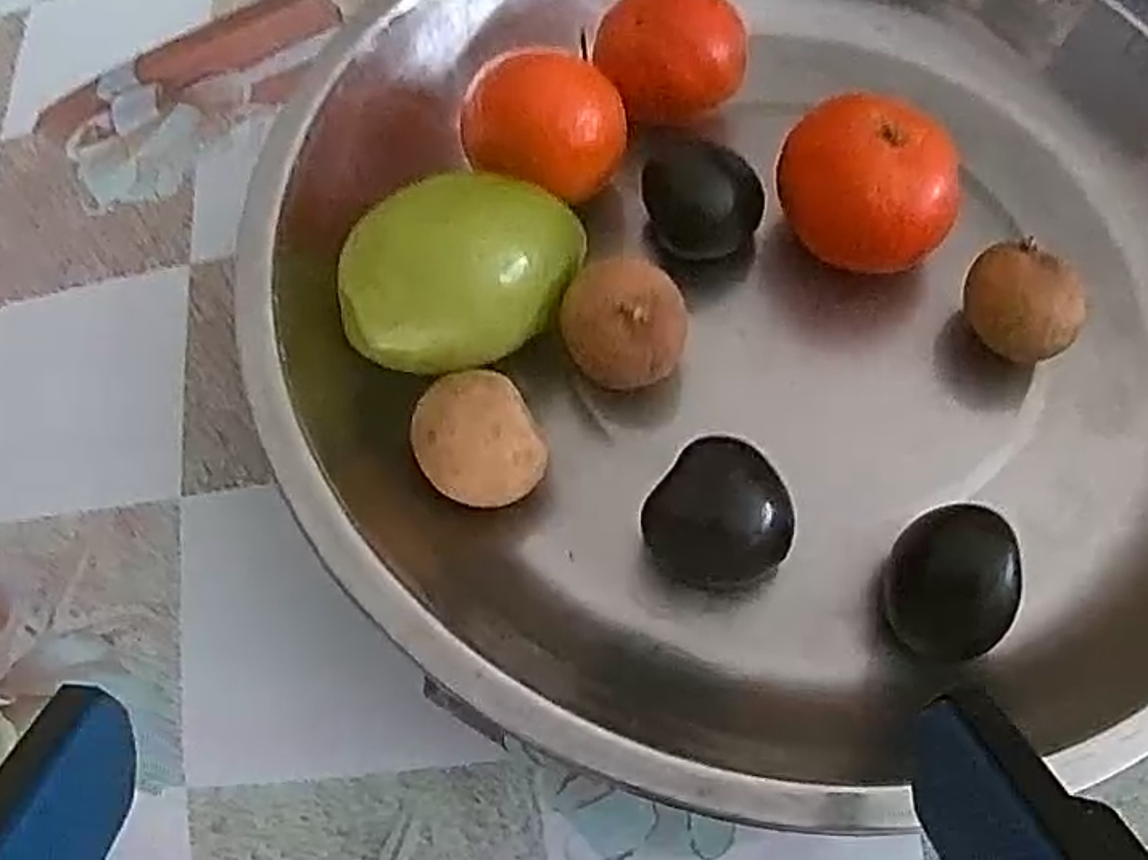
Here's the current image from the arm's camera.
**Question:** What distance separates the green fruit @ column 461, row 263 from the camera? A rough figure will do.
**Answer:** 18 centimeters

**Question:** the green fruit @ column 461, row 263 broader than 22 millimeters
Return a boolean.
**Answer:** true

